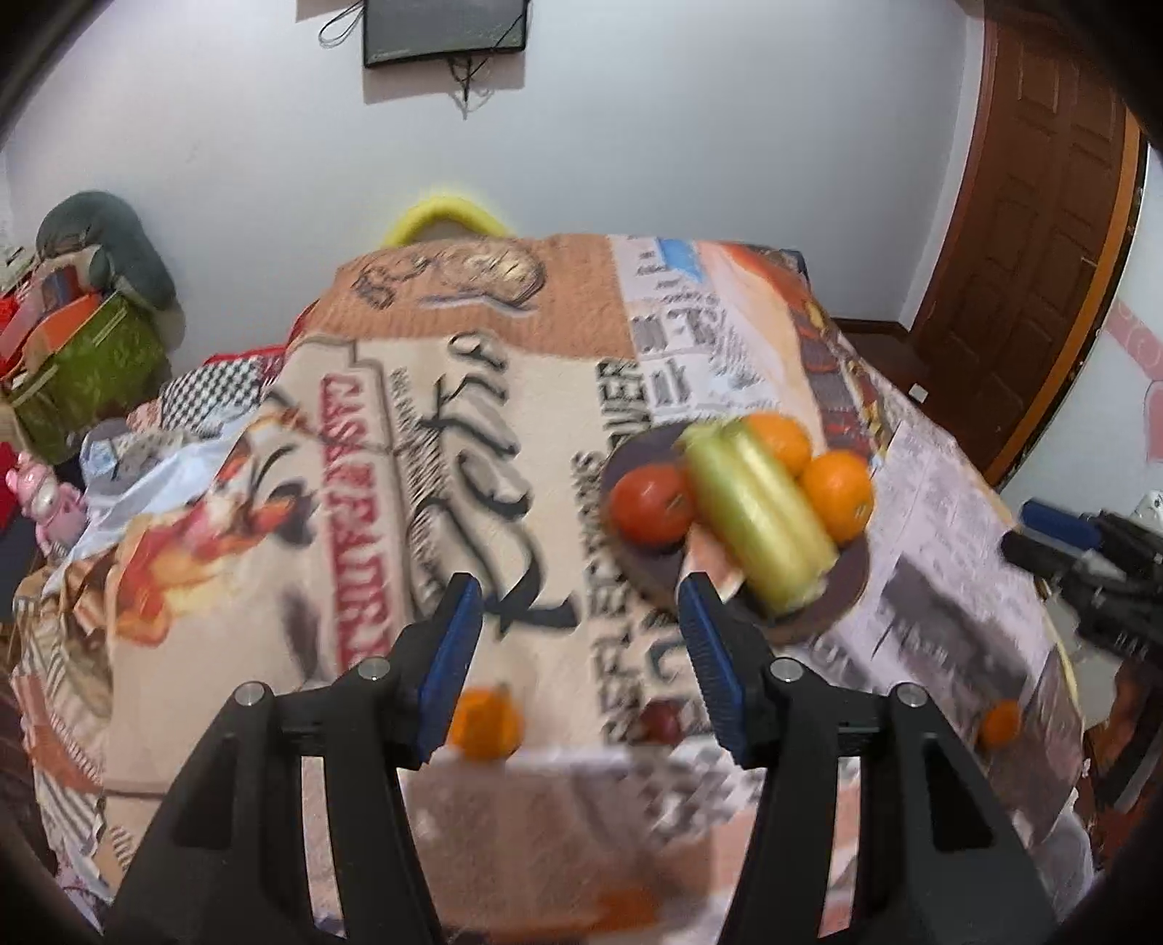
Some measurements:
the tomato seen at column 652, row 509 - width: 5cm
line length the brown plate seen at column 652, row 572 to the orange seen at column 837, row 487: 13cm
